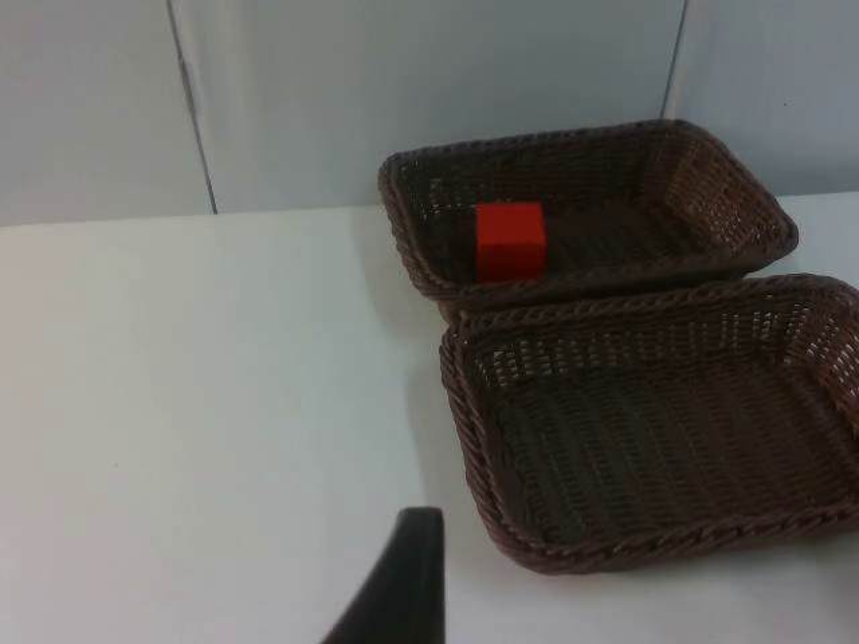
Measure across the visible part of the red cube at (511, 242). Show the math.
Real size ~ 5.0 cm
Endpoints: (477, 242), (545, 242)
Size in the image = 545 - 477 = 68 px
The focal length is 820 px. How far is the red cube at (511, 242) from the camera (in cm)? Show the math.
Depth = focal length * real size / size in the image = 820 * 5.0 / 68 = 60.3 cm
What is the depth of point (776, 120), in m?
0.745
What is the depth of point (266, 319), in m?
0.639
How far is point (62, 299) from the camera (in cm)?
65.3
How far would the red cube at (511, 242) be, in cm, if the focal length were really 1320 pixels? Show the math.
Depth = focal length * real size / size in the image = 1320 * 5.0 / 68 = 97.1 cm
